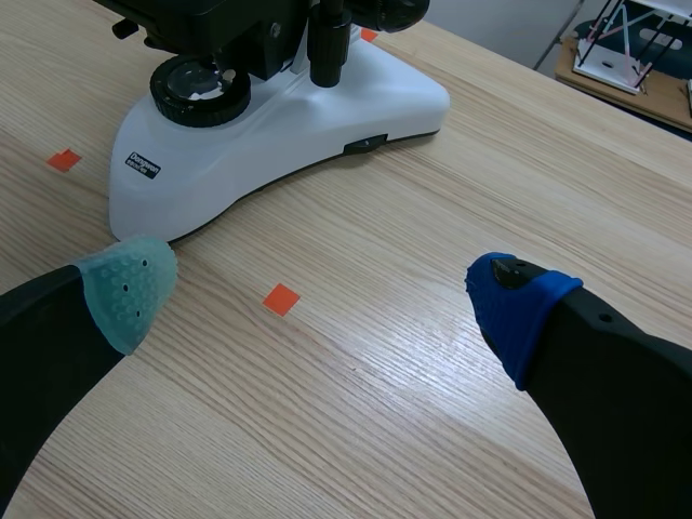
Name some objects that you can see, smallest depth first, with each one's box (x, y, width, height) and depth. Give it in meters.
white and black microscope: [96, 0, 354, 241]; 0.299 m
orange tape square: [264, 283, 36, 34]; 0.303 m
orange tape square: [46, 148, 35, 25]; 0.338 m
white metal stand: [573, 0, 119, 94]; 1.011 m

